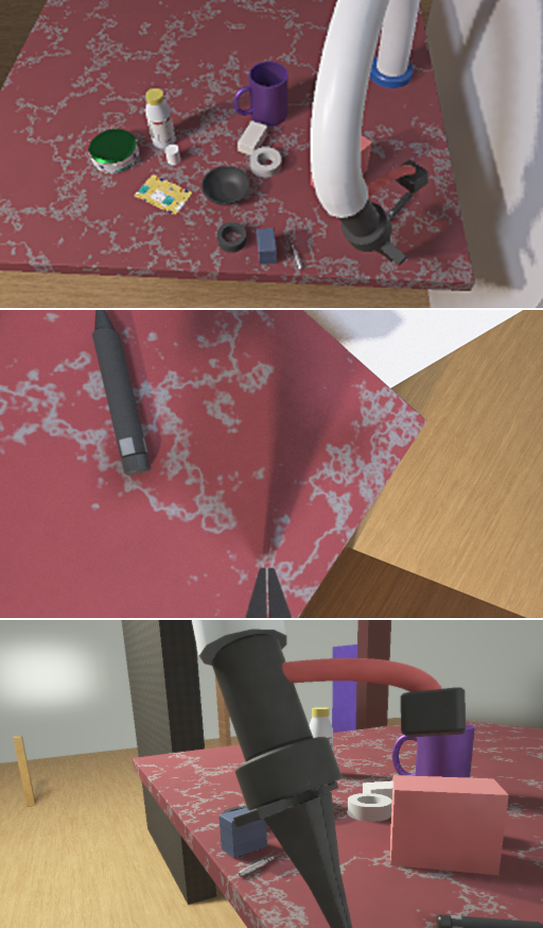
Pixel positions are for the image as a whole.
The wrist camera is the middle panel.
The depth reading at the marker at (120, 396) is 12.7 centimetres.
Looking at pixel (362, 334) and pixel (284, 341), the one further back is pixel (362, 334).
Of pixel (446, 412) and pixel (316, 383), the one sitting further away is pixel (446, 412).
